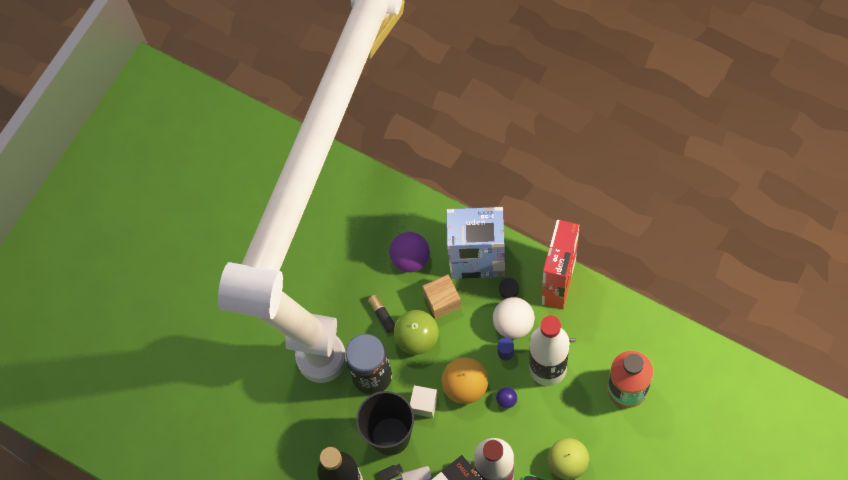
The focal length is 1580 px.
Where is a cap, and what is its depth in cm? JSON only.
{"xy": [508, 288], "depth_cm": 257.5}
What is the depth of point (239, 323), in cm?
259.7
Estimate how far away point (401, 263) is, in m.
2.56
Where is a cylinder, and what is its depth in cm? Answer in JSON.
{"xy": [505, 349], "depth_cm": 251.5}
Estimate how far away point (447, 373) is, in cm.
248.7
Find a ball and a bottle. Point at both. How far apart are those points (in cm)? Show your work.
Ball: at (513, 318), depth ≈ 250.5 cm
Bottle: at (630, 379), depth ≈ 240.4 cm
Gap in the image plane ≈ 19.3 cm
Depth gap = 250.5 − 240.4 = 10.1 cm
Total distance = √(gap in the image plane² + depth gap²) = √(19.3² + 10.1²) = 21.8 cm
